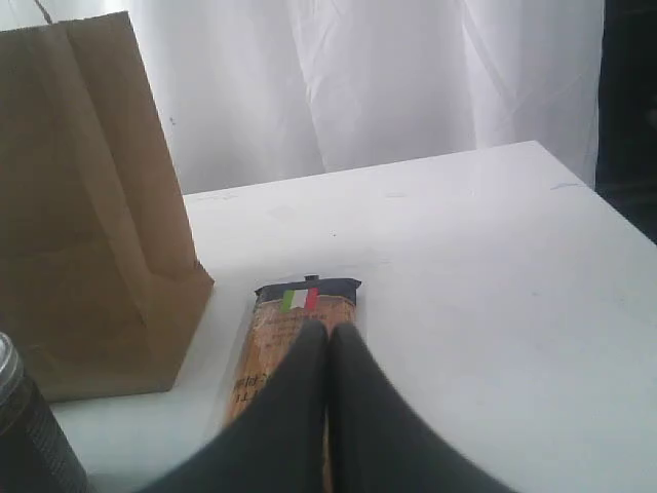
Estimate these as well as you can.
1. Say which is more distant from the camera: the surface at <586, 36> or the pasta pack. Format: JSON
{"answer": "surface at <586, 36>"}
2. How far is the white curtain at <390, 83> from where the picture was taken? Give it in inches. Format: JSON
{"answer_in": 28.0}
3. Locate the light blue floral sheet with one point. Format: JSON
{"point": null}
